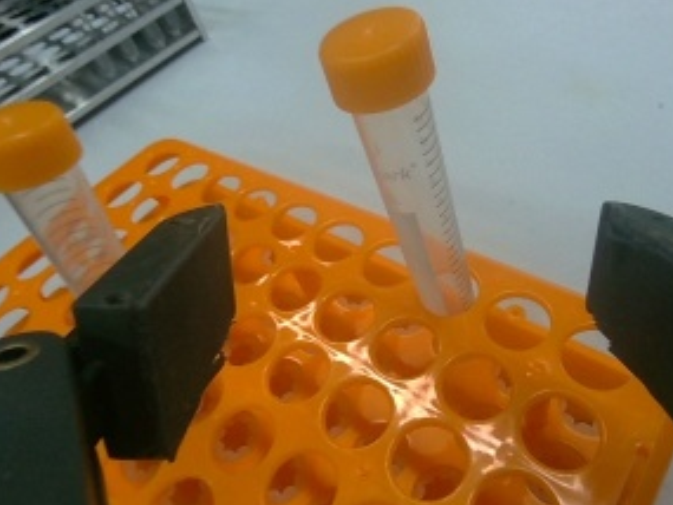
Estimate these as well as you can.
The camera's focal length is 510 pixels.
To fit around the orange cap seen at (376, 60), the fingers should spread 2.0cm.
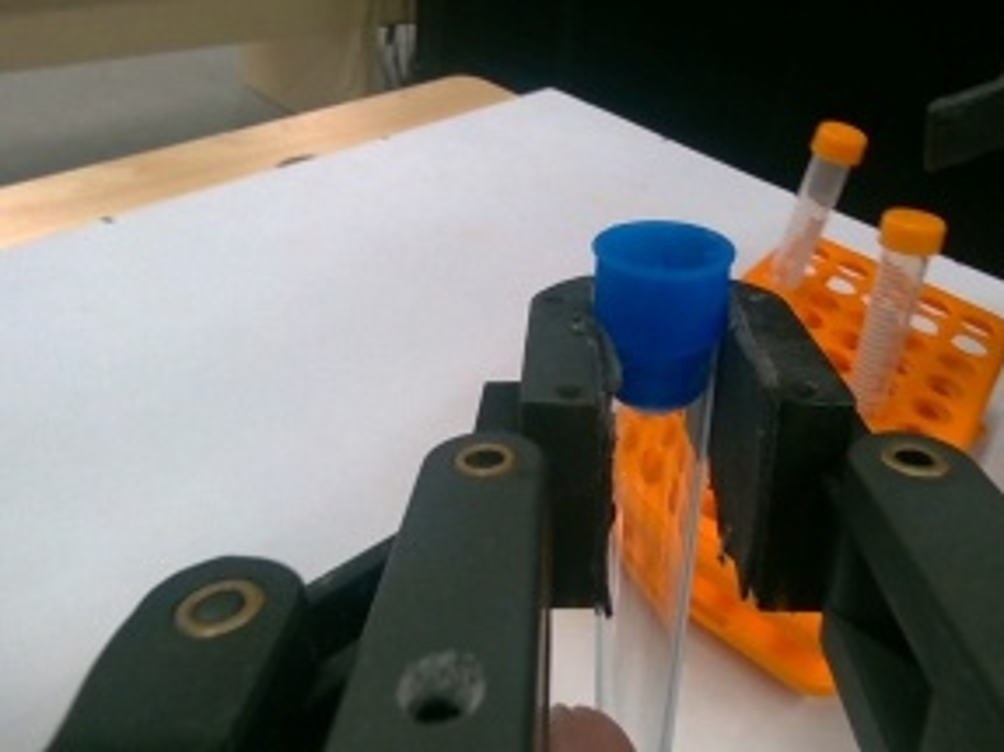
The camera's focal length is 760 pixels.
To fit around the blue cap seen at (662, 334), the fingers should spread 1.6cm.
